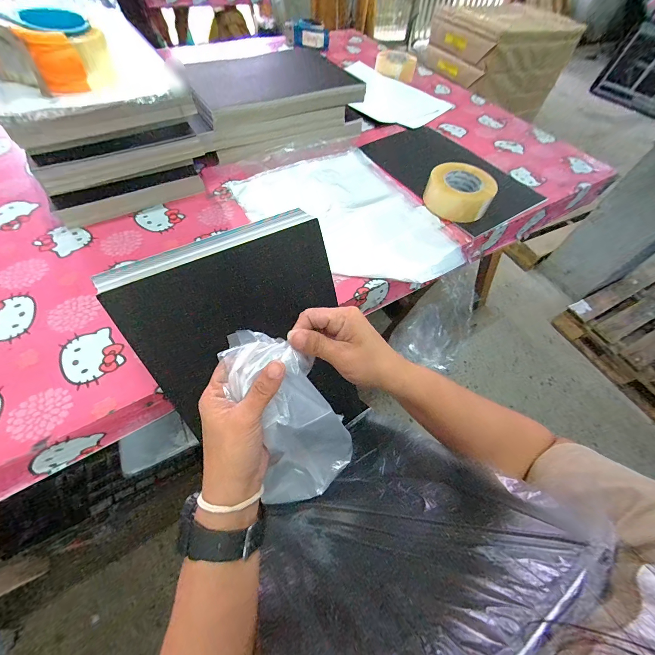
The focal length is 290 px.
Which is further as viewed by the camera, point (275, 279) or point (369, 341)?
point (275, 279)

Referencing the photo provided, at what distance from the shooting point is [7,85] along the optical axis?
384 millimetres

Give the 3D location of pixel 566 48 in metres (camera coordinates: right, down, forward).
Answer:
(1.262, -1.468, 1.546)

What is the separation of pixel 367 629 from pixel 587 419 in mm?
1533

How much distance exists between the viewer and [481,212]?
579mm

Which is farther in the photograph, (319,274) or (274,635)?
(319,274)

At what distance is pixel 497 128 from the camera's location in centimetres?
85.0

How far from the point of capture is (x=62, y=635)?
33.50 inches

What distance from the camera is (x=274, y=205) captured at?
0.585 m

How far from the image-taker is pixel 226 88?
0.710 metres

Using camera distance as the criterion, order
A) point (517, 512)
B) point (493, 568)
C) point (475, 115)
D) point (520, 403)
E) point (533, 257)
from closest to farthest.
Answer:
point (493, 568) → point (517, 512) → point (475, 115) → point (520, 403) → point (533, 257)

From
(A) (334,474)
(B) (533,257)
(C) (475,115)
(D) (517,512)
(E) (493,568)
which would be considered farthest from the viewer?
(B) (533,257)

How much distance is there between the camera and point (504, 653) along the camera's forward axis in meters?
0.178

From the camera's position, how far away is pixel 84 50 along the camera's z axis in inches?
15.51

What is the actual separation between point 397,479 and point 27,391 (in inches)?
18.69

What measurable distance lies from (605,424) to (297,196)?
62.25 inches

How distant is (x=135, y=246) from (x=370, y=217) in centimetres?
44.0

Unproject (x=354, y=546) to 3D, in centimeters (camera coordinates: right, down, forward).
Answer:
(2.7, 21.5, 28.8)

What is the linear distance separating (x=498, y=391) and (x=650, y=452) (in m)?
0.606

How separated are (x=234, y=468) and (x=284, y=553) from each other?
0.151 m

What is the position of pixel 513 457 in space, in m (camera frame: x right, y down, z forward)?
(0.176, 0.123, 0.278)

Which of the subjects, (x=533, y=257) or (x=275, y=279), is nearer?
(x=275, y=279)

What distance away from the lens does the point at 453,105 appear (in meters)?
0.899
